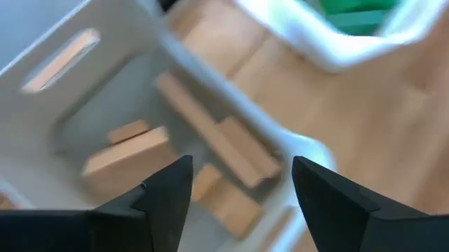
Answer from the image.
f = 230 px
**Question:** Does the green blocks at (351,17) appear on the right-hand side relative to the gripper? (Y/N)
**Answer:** Y

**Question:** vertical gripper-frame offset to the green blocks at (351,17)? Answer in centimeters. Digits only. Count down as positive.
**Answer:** -8.4

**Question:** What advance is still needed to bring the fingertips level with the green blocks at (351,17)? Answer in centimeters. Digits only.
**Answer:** 16.1

